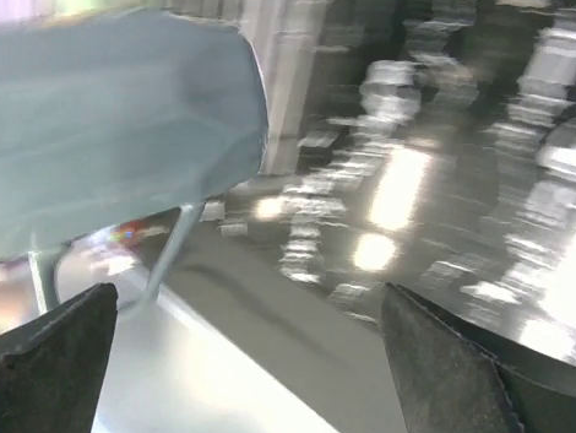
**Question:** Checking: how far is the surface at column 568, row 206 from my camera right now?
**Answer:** 12.2 inches.

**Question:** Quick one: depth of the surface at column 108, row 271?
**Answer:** 25.7 inches.

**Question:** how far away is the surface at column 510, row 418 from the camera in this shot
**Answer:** 3.0 inches.

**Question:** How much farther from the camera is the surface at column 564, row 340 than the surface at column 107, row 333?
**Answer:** 7.6 inches.

